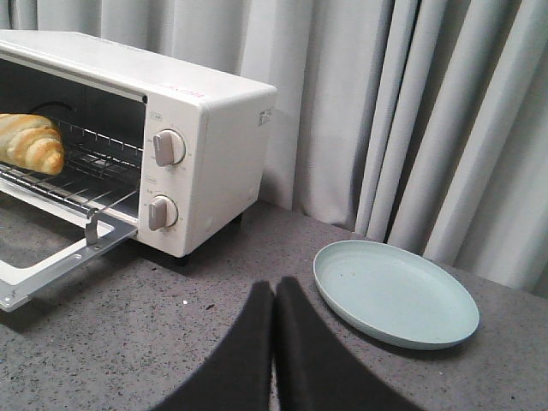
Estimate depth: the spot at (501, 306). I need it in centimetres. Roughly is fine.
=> Depth: 57 centimetres.
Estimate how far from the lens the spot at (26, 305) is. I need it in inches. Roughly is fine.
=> It's 16 inches away.
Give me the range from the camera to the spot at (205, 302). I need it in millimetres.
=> Its depth is about 461 millimetres.
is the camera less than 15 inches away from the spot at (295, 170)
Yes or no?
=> no
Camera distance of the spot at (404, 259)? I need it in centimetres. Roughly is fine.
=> 60 centimetres.
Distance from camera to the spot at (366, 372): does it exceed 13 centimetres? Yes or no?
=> no
